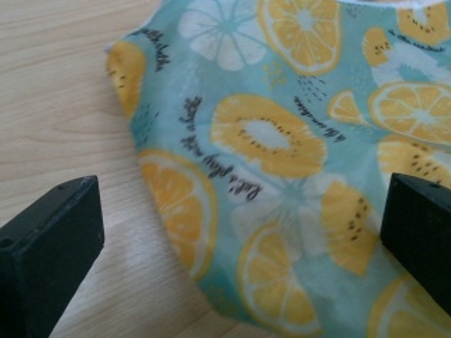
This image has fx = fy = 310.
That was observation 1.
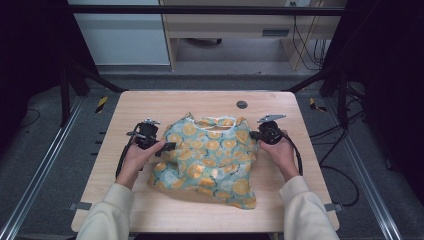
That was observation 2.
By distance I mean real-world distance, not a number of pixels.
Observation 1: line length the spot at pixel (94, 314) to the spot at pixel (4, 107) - 10.2 cm.
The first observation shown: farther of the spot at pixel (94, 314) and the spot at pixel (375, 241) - The spot at pixel (94, 314).
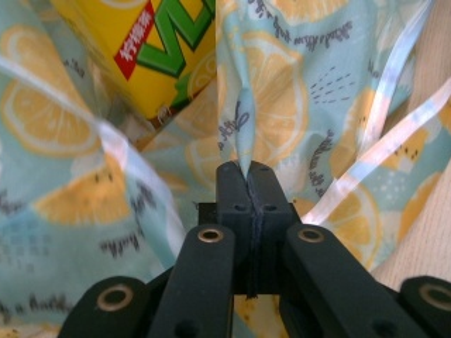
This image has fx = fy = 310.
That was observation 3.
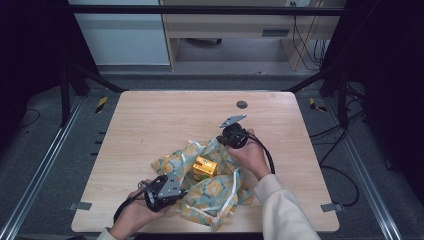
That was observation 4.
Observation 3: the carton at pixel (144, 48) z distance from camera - 11.9 cm.
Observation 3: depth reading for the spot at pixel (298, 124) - 12.3 cm.
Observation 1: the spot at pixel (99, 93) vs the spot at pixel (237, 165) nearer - The spot at pixel (237, 165).
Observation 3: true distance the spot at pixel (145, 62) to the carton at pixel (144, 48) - 0.7 cm.
